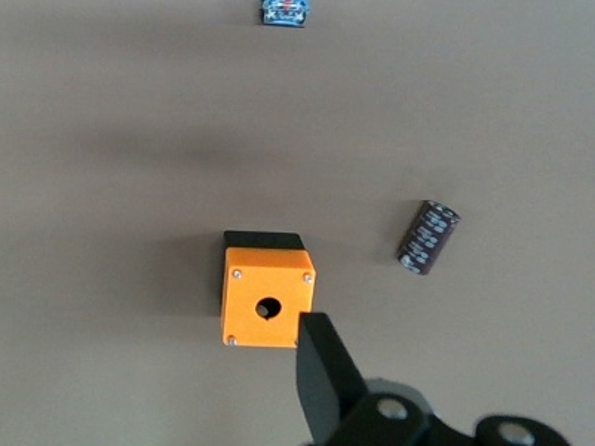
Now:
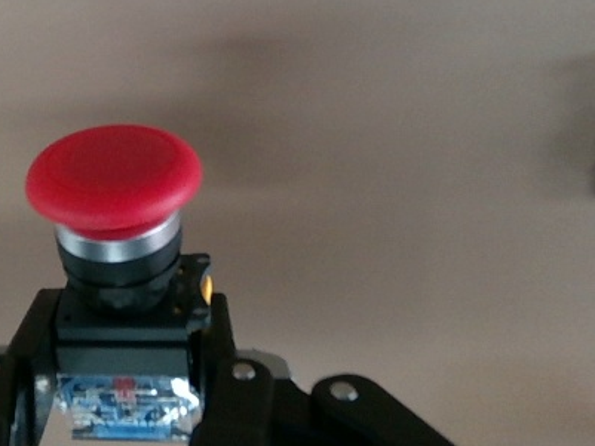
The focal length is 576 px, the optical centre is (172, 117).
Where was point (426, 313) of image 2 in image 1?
[147, 110]
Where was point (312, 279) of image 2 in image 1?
[68, 76]
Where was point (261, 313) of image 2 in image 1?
[32, 102]
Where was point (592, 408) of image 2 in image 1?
[259, 196]
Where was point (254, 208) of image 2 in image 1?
[29, 13]
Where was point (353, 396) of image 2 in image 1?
on the gripper
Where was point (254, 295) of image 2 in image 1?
[27, 86]
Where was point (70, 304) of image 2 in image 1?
on the gripper
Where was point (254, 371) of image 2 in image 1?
on the gripper
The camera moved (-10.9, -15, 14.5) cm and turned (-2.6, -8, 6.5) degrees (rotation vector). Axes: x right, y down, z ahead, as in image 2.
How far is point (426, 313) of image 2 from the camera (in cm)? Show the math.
Match in image 1: (147, 110)
Lens distortion: small
With the camera's turn undone = (147, 110) rotated by (2.6, 8, -6.5) degrees = (225, 82)
Shift in y = 82 - 313 = -231 px
Pixels from centre = 82 - 117 = -35 px
Depth = (focal length * move down - pixels from centre * move ahead) / shift = (576 * (-15) - (-35) * 14.5) / (-231) = (-8640 - (-507.5)) / (-231) = -8132.5 / (-231) = 35.2 cm
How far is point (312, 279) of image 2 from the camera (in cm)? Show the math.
Match in image 1: (68, 76)
Lens distortion: small
With the camera's turn undone = (68, 76) rotated by (2.6, 8, -6.5) degrees = (144, 58)
Shift in y = 58 - 279 = -221 px
Pixels from centre = 58 - 117 = -59 px
Depth = (focal length * move down - pixels from centre * move ahead) / shift = (576 * (-15) - (-59) * 14.5) / (-221) = (-8640 - (-855.5)) / (-221) = -7784.5 / (-221) = 35.2 cm
